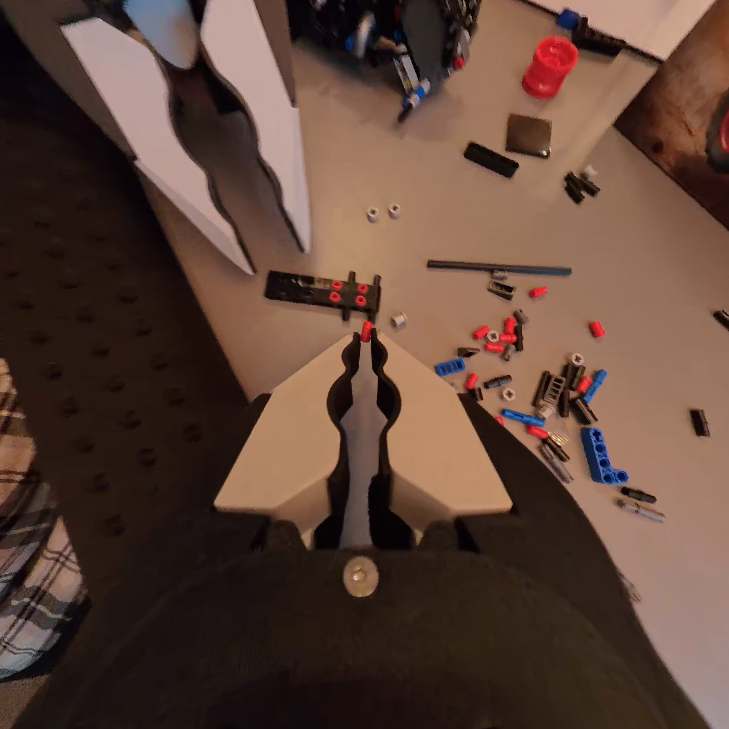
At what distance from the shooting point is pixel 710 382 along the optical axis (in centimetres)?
19.3

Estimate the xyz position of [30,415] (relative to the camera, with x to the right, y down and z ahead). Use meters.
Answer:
(-0.168, 0.026, 0.154)

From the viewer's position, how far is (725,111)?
0.614ft

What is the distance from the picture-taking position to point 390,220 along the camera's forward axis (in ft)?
0.690

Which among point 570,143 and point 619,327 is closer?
point 619,327

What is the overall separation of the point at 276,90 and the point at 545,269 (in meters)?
0.181

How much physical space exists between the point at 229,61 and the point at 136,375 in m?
0.150

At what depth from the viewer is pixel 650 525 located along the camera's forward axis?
17.2cm

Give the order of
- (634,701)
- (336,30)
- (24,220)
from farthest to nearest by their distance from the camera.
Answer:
(336,30)
(24,220)
(634,701)

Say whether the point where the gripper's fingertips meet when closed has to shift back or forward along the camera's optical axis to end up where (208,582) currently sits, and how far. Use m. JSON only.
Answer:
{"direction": "back", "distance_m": 0.104}

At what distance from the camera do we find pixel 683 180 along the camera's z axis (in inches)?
8.68

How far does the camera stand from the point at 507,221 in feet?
0.701

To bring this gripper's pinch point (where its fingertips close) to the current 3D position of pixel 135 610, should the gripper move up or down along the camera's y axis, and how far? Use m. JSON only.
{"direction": "down", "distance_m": 0.054}

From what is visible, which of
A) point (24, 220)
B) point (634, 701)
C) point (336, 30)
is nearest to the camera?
point (634, 701)

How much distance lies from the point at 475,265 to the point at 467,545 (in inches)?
7.09

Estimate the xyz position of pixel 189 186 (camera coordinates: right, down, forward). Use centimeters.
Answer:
(-8.1, -8.2, 14.1)

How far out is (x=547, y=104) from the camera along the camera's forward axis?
23.7 cm

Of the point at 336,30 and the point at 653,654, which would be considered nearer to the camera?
the point at 653,654

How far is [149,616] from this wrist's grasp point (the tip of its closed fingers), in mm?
124

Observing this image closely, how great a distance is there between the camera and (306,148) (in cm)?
22.0

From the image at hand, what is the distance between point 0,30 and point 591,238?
1.379ft

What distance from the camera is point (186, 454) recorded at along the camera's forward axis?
0.154 meters

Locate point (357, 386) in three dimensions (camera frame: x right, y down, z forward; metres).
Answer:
(-0.004, 0.013, 0.185)

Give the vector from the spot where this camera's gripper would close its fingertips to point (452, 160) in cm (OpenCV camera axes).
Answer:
(6.3, -13.4, 7.0)

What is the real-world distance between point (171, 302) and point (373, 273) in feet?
0.399

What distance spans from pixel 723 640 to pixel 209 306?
34.0 centimetres

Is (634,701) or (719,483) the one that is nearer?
(634,701)
